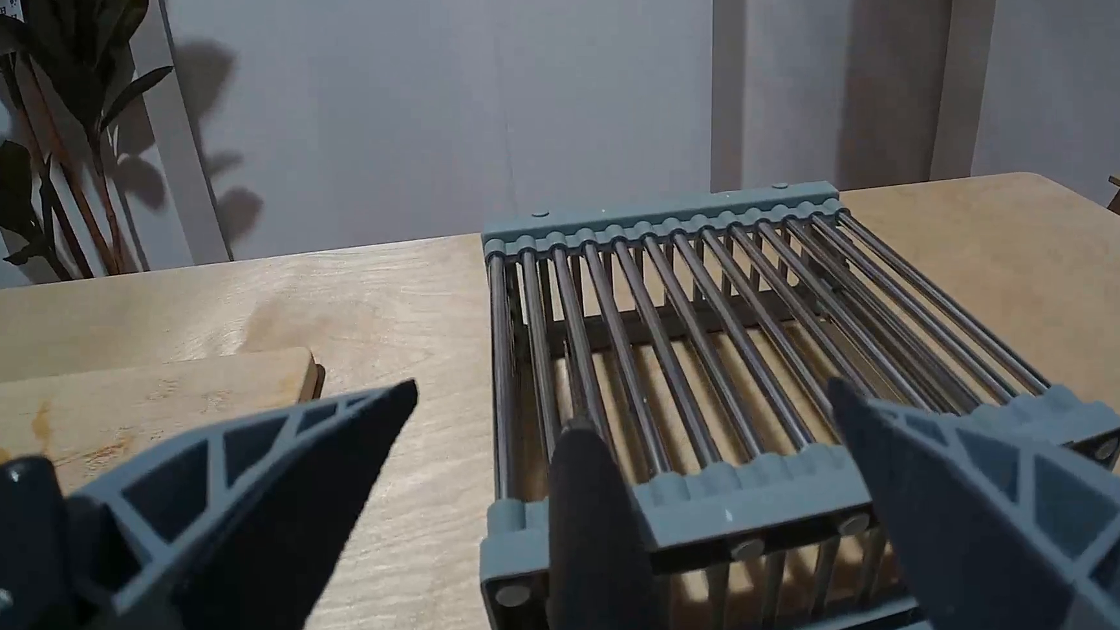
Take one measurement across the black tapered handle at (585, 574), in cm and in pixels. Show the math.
Physical size ≈ 2.0 cm
Opposite edges: (548, 576), (654, 572)
Apparent size = √((654 − 548)² + (576 − 572)²) = 106 px
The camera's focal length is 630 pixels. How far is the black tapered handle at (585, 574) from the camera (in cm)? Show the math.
Distance from the camera = focal length × physical size ÷ apparent size = 630 × 2.0 ÷ 106 = 11.9 cm
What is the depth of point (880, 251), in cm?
32.2
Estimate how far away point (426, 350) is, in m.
0.398
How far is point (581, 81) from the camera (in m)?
1.449
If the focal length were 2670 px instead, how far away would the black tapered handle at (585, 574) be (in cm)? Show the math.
Distance from the camera = focal length × physical size ÷ apparent size = 2670 × 2.0 ÷ 106 = 50.4 cm
